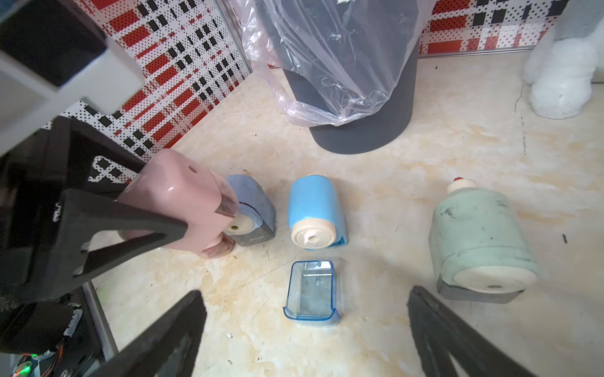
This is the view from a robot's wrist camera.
Depth-wise, along the approach, the pale green sharpener near (485, 266) lies in front of the fingers by 5 cm.
With the gripper as reference, the pale blue sharpener near (317, 224) sits to the right.
Ignoring sideways offset, the pale blue sharpener near (317, 224) is ahead of the fingertips along the approach axis by 12 cm.
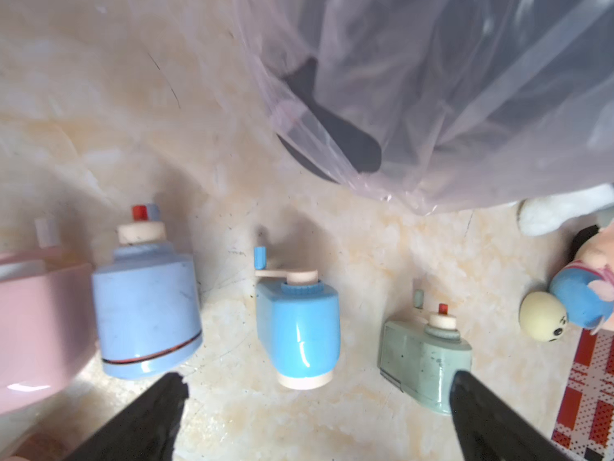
Depth-wise, along the approach, the blue pencil sharpener near (298, 310) lies in front of the fingers by 9 cm.
With the gripper as reference, the blue pencil sharpener near (298, 310) sits to the left.
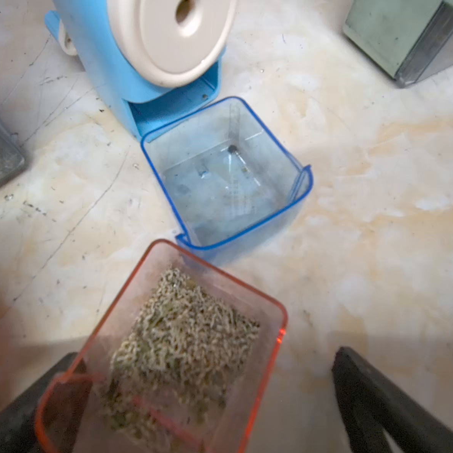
Depth-wise, along the approach, the pale green sharpener near (416, 35) lies in front of the fingers by 10 cm.
With the gripper as reference, the pale green sharpener near (416, 35) sits to the right.
